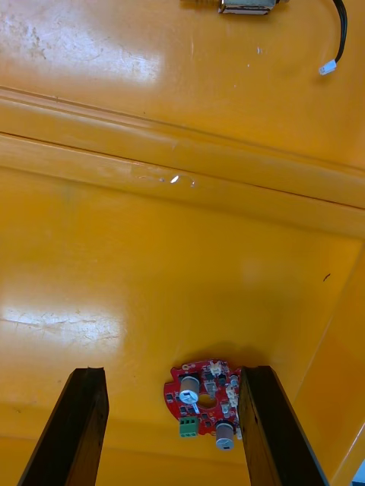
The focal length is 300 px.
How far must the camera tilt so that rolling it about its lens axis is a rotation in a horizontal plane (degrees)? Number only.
21
